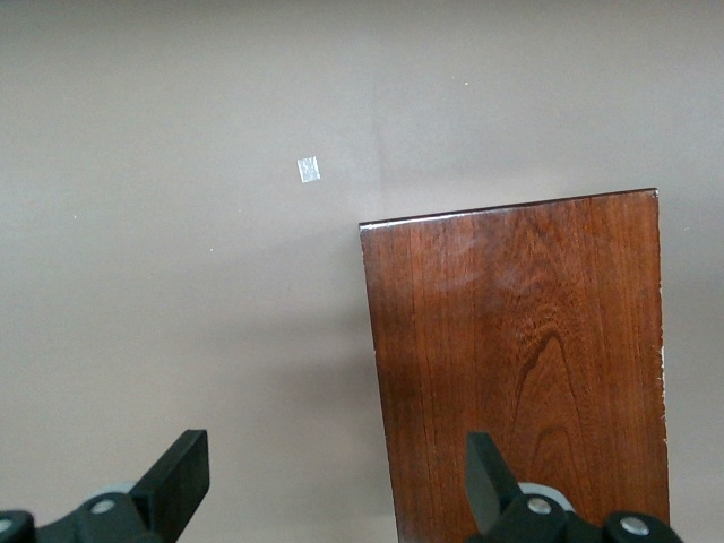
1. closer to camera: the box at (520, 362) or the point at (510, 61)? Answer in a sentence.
The box at (520, 362) is closer.
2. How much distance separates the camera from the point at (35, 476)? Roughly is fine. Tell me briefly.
About 62 centimetres from the camera.
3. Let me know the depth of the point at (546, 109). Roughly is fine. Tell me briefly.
56 centimetres, roughly.
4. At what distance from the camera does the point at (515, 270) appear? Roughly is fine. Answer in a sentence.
The camera is 37 centimetres from the point at (515, 270).
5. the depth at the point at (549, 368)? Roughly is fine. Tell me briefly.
Somewhere near 38 centimetres.
